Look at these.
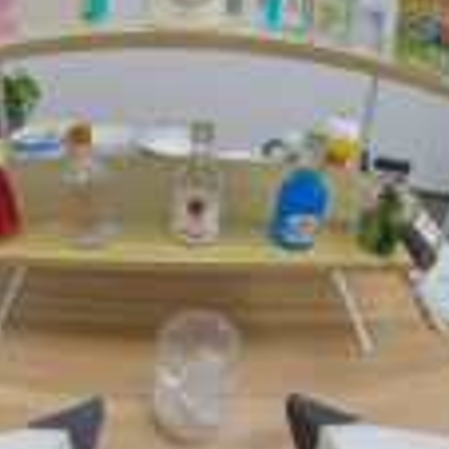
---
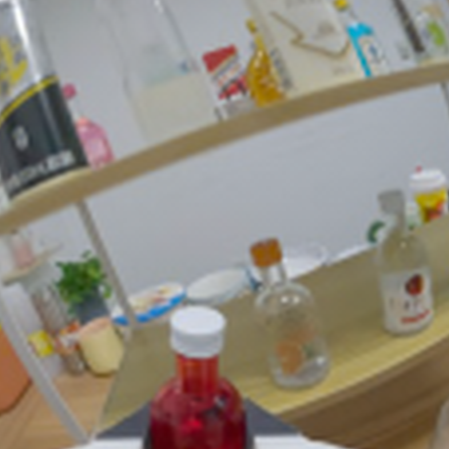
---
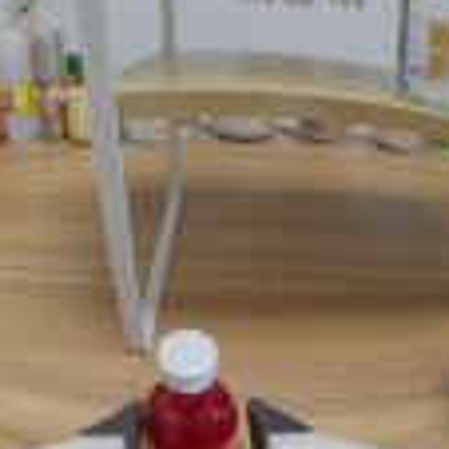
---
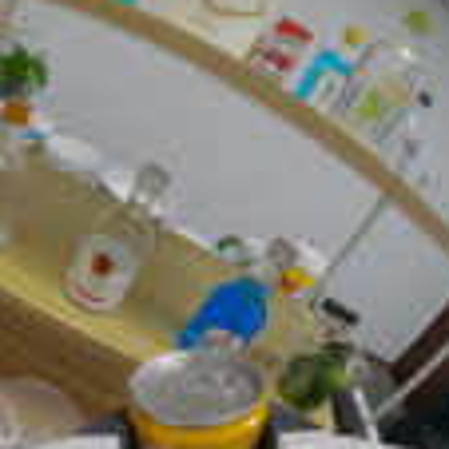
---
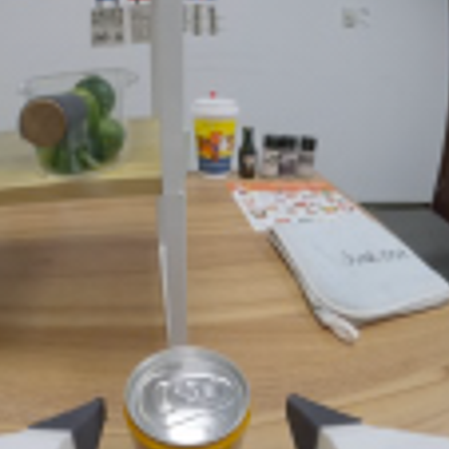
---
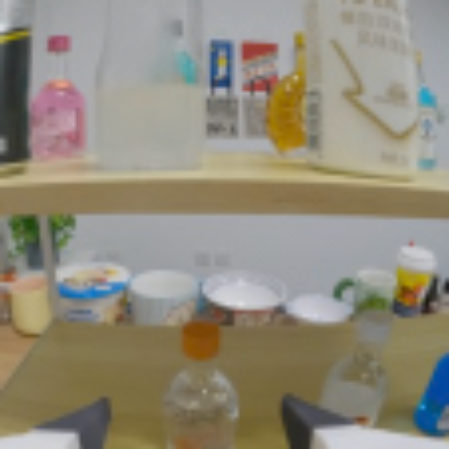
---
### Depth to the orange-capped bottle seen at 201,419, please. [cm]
15 cm or so.

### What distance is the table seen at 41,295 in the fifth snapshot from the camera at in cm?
The table seen at 41,295 in the fifth snapshot sits about 32 cm away.

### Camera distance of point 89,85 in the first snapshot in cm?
Depth: 182 cm.

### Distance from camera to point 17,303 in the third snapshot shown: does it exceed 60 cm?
no

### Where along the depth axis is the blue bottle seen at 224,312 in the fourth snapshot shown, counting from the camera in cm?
Somewhere near 21 cm.

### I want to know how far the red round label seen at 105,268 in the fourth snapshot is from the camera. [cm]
Estimated at 19 cm.

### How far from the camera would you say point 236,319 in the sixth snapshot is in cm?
Looks like 54 cm.

